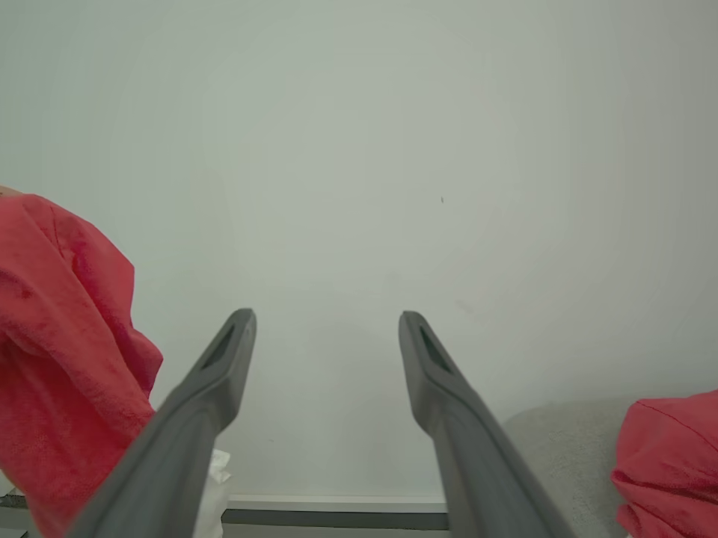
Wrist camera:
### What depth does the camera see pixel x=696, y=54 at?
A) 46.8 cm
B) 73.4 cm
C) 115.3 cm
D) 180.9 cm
A) 46.8 cm

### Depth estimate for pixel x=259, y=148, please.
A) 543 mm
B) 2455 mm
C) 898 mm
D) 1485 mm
A) 543 mm

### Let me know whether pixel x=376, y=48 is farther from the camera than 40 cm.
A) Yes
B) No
A) Yes

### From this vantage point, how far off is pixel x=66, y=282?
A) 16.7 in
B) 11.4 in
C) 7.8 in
C) 7.8 in

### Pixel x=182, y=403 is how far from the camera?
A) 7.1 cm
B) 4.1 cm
A) 7.1 cm

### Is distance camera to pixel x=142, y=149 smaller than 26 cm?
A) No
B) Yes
A) No

